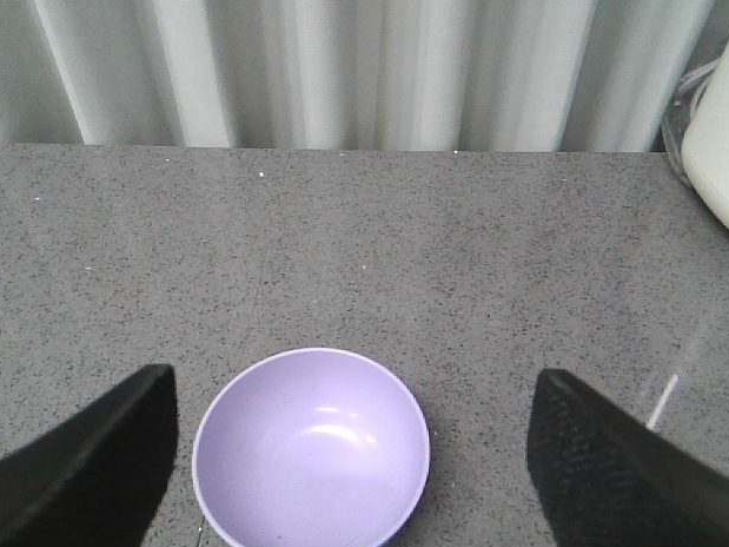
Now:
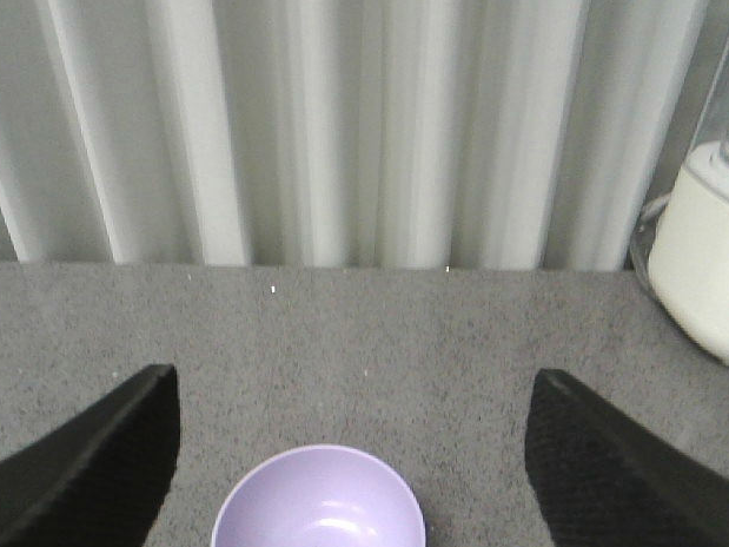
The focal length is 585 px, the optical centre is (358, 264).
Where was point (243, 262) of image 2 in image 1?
[227, 144]
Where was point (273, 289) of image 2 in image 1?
[262, 174]
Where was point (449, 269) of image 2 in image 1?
[457, 152]
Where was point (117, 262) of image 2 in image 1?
[86, 143]
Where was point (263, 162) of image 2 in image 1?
[244, 23]
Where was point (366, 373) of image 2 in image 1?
[365, 267]
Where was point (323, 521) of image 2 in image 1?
[317, 427]
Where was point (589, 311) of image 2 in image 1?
[612, 198]
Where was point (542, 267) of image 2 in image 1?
[562, 147]
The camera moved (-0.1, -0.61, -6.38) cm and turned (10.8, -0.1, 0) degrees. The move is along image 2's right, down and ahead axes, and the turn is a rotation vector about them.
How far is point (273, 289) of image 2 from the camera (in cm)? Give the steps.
Same point in image 1: (262, 174)
Lens distortion: small
With the camera's turn undone = (262, 174) rotated by (-10.8, 0.1, 0) degrees = (264, 285)
Parallax in x = 264 − 273 = -9 px, too small to triangulate
Estimated depth ≈ 71.1 cm
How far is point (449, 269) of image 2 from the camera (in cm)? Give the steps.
Same point in image 1: (457, 152)
Lens distortion: small
With the camera's turn undone = (457, 152) rotated by (-10.8, 0.1, 0) degrees = (456, 264)
Parallax in x = 456 − 449 = 7 px, too small to triangulate
Estimated depth ≈ 75.1 cm
